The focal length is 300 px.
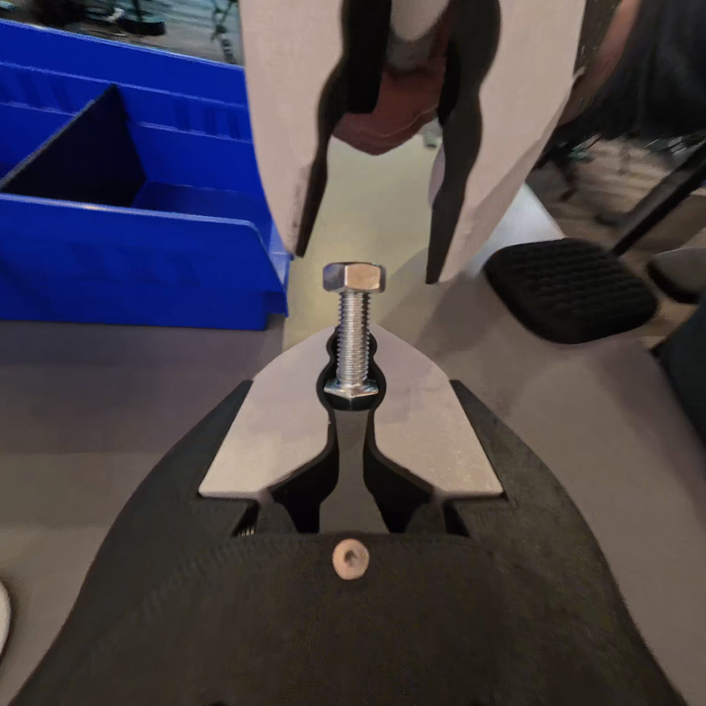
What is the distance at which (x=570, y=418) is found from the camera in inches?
9.16

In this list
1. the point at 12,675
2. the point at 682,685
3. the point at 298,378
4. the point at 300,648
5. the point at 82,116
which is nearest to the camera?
the point at 300,648

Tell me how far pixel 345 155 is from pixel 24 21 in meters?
3.900

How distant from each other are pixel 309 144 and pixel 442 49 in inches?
3.46

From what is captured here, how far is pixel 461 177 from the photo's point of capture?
0.075 meters

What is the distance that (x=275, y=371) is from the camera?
9.7 cm

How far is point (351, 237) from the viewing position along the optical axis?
0.315 meters

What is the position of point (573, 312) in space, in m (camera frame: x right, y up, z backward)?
(0.205, 0.038, -0.276)

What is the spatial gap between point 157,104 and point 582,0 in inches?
12.76

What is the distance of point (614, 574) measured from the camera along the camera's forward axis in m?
0.176

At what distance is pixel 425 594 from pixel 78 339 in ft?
0.847

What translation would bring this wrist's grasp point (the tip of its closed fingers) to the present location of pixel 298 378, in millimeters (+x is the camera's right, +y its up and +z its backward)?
(-17, -19, 49)

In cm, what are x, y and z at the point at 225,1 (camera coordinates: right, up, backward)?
(-135.4, 373.3, -314.7)

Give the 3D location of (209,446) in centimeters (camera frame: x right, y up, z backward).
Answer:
(-3.5, -2.3, -7.2)

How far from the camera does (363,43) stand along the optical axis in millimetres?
91

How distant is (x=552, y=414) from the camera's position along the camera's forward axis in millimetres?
233

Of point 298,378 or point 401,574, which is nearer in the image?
point 401,574

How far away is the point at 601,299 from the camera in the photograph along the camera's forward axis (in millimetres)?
293

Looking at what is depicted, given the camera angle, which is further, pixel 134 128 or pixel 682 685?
pixel 134 128

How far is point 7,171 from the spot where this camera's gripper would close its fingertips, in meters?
0.387

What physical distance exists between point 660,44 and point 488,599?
36.7cm

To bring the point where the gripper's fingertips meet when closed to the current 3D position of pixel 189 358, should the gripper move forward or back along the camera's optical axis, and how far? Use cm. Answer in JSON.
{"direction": "forward", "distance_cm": 6.7}

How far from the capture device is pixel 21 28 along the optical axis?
219 millimetres

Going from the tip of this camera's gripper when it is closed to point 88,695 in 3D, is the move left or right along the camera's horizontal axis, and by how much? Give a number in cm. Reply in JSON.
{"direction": "left", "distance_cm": 3.3}

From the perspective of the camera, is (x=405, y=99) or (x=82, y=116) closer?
(x=405, y=99)

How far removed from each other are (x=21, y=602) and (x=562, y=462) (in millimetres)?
309

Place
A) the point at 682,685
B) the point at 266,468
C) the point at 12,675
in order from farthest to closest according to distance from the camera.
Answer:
the point at 682,685 > the point at 12,675 > the point at 266,468
